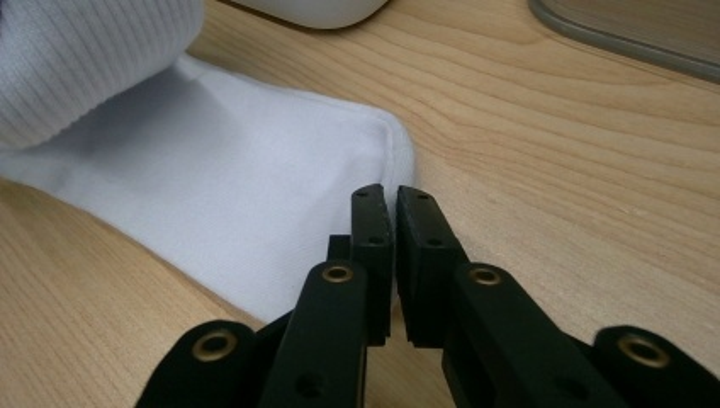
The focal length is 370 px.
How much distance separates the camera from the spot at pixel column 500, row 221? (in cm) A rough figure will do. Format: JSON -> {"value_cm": 12}
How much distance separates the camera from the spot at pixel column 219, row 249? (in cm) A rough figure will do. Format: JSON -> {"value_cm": 12}
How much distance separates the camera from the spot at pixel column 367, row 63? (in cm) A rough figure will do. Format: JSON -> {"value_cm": 17}
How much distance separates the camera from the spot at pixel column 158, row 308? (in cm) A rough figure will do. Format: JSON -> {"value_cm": 13}
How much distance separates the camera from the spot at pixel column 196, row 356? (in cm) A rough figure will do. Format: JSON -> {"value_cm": 5}
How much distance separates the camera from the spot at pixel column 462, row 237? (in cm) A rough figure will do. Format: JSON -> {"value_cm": 12}
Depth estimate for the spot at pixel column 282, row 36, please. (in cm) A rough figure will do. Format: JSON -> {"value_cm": 19}
